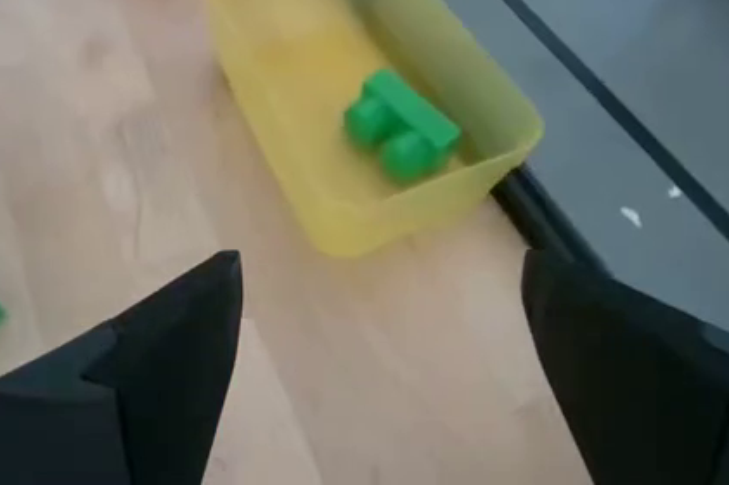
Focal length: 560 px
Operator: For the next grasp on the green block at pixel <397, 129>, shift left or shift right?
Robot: right
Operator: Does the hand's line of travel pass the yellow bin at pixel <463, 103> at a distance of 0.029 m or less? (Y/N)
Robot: N
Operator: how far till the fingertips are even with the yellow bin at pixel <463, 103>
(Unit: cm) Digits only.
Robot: 22.3
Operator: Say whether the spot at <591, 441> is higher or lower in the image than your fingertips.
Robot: lower
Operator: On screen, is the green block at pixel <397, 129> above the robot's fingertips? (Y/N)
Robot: Y
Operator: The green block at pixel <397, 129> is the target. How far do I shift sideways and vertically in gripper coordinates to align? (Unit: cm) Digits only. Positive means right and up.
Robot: (3.0, -3.2)
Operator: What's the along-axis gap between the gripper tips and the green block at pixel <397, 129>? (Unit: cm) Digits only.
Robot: 21.8
